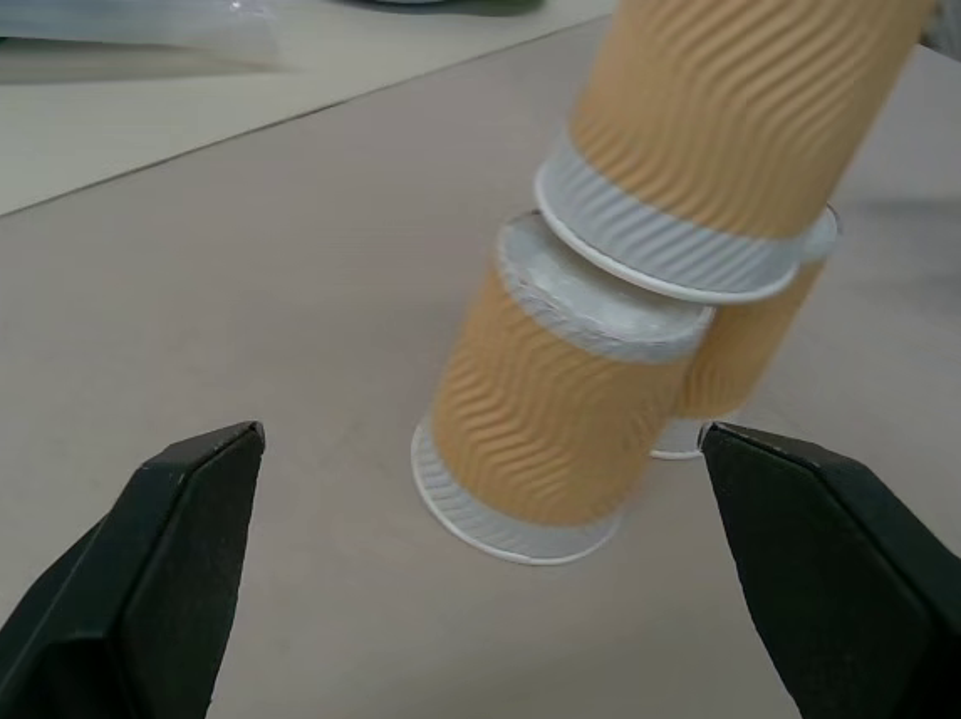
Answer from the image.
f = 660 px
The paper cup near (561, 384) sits 15.4 cm from the camera.
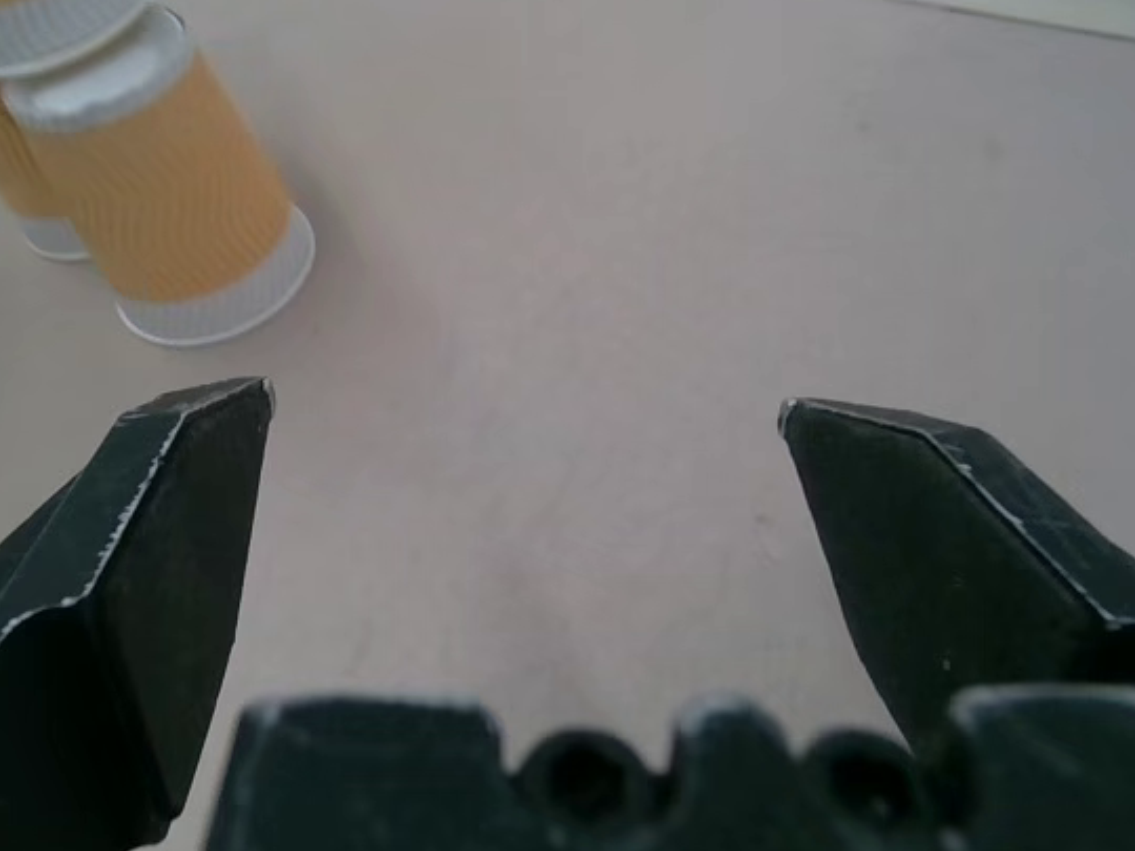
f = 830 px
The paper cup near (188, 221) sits 23.6 cm from the camera.
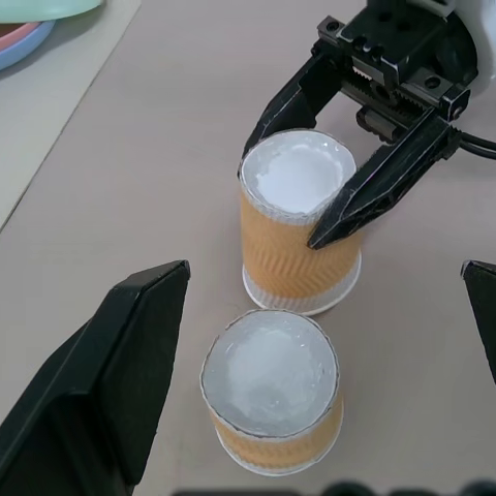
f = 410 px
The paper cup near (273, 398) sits 15.2 cm from the camera.
